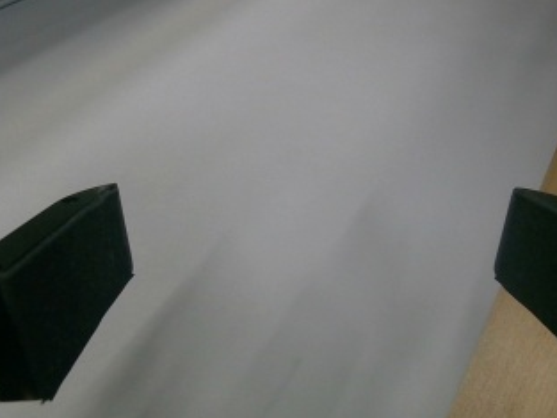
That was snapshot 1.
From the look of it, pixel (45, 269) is 2.6 in from the camera.
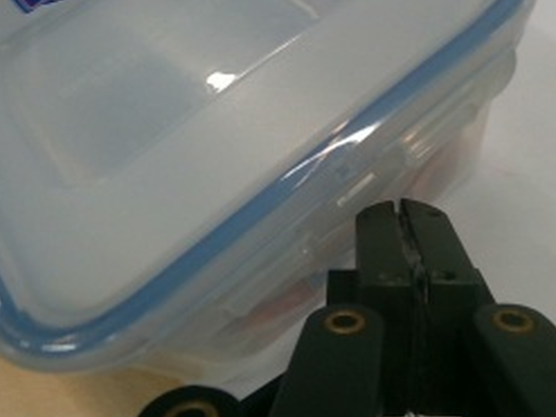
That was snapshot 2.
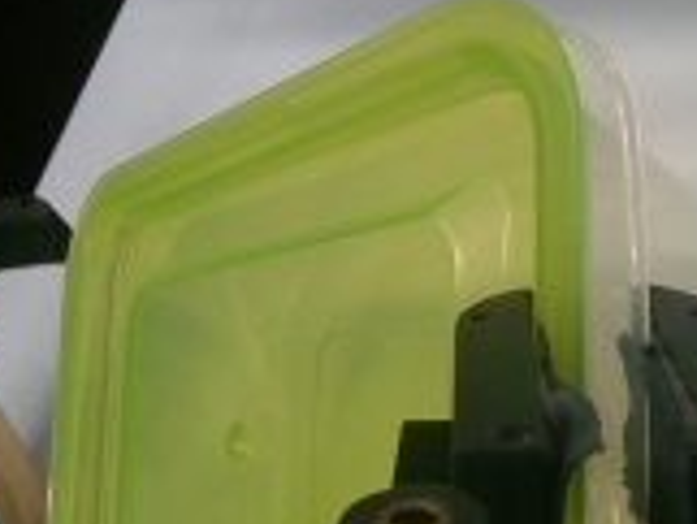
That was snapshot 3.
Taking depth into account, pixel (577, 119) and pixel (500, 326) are 1.3 in apart.
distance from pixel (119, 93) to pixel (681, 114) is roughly 14.4 in
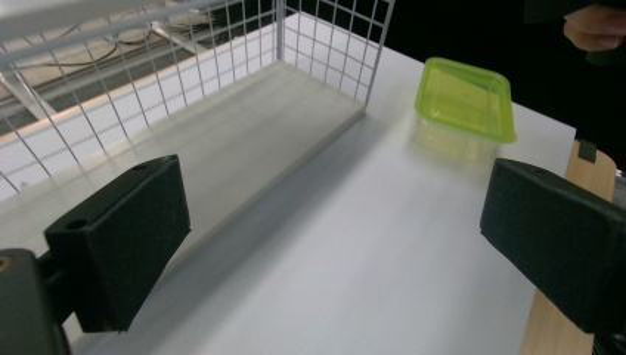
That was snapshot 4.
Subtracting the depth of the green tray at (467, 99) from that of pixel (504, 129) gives -3.9 in.
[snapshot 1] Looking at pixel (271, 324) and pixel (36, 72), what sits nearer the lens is pixel (271, 324).
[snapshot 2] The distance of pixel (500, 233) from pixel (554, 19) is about 3.5 in.
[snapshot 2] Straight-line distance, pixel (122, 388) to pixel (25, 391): 1.4 in.
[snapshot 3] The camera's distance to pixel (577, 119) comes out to 4.7 in.
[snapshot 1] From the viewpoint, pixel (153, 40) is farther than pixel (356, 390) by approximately 2.9 in.
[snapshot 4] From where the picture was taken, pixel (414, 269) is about 11.1 in away.
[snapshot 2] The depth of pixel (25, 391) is 6.4 in.
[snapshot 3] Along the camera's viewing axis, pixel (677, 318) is 3.9 in out.
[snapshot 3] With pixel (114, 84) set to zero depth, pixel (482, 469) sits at -16.9 in.
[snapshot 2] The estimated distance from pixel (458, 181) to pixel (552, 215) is 1.2 in.
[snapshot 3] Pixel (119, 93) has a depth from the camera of 19.5 in.
